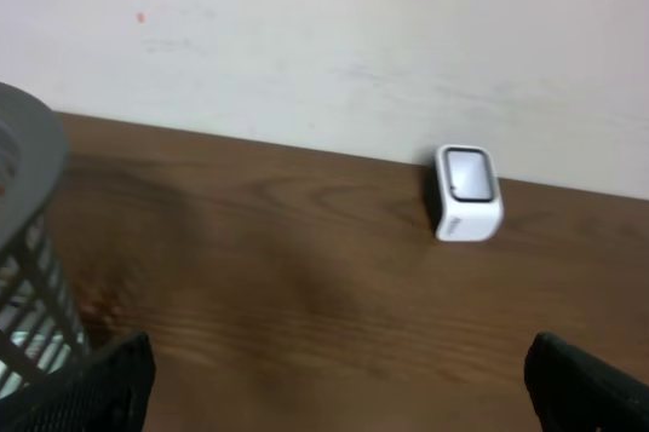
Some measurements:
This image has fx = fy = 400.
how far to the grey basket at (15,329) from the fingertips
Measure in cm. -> It measures 20.6 centimeters.
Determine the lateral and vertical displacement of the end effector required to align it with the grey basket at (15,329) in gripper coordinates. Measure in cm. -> You'd move 17.1 centimeters to the left and 7.4 centimeters down.
